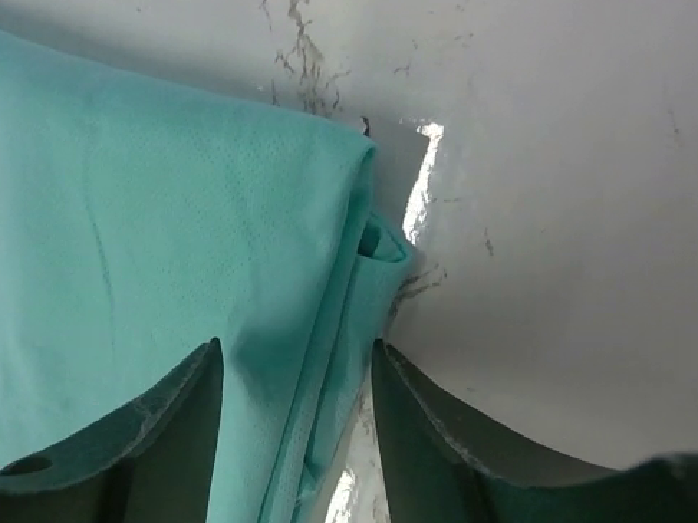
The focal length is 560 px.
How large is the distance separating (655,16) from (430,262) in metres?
0.067

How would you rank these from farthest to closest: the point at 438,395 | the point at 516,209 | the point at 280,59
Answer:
the point at 280,59, the point at 516,209, the point at 438,395

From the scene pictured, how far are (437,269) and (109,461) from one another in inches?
3.59

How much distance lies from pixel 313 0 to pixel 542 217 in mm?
77

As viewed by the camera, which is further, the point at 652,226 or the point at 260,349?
the point at 260,349

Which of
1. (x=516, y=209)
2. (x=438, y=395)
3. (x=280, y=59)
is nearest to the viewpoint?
(x=438, y=395)

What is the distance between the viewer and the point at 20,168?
7.04 inches

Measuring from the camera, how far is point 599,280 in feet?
0.407

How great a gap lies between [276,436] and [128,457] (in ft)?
0.281

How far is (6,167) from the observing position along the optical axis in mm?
182

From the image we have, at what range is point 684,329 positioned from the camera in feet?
0.388

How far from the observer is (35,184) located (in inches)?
7.02

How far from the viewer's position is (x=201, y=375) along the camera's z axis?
11.8 cm

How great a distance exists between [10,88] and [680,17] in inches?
7.01

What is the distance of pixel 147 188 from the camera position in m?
0.157

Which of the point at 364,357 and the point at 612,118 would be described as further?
the point at 364,357

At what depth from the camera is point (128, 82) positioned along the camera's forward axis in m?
0.157

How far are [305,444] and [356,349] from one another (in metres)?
0.033

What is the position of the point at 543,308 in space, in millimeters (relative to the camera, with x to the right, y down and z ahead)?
(44, 11, 131)

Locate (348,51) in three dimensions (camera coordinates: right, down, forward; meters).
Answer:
(0.000, -0.052, 0.141)

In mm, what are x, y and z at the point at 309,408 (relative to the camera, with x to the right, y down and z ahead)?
(-11, 41, 155)

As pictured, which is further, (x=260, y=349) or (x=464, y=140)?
(x=260, y=349)

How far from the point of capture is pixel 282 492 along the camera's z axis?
163mm
